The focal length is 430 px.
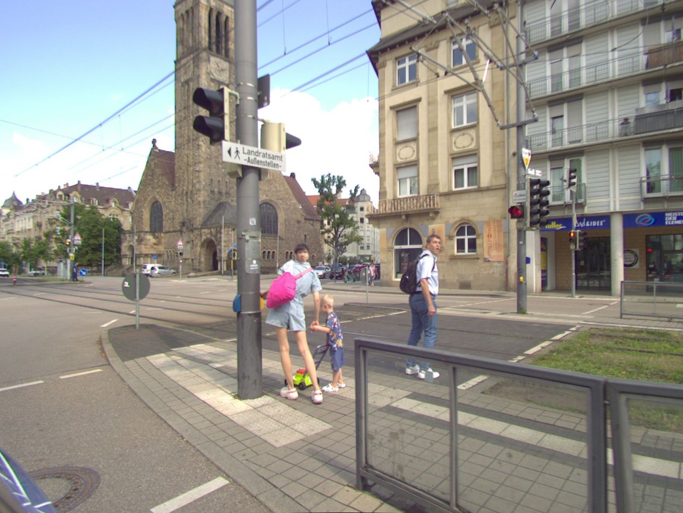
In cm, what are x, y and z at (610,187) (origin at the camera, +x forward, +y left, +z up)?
(2007, -1278, 317)

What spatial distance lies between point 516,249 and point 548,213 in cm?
1138

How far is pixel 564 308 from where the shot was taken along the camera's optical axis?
13.9m

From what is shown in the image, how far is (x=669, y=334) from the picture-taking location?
8236mm

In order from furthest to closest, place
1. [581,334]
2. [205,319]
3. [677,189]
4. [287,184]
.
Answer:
1. [287,184]
2. [677,189]
3. [205,319]
4. [581,334]

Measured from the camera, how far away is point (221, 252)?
2313 inches

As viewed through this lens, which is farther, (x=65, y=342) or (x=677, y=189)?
(x=677, y=189)

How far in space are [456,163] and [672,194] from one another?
1049 cm

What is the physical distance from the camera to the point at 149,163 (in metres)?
72.2

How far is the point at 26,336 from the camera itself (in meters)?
8.71

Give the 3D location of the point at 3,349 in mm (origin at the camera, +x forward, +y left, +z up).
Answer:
(7423, 5841, -1560)

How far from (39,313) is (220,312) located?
5.62 meters

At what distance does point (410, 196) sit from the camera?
26.5 meters

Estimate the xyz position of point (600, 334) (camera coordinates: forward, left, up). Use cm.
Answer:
(830, -508, -149)

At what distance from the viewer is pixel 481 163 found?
23.9 metres

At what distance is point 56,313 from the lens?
13.0 metres

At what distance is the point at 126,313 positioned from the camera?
13.3 meters

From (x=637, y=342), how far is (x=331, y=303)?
6012 millimetres

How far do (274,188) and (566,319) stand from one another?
68566 mm

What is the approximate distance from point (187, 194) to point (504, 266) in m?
53.1

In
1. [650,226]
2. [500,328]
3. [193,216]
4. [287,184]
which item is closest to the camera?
[500,328]

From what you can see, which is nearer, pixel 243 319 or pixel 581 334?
pixel 581 334

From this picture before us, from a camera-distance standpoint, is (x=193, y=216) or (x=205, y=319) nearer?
(x=205, y=319)
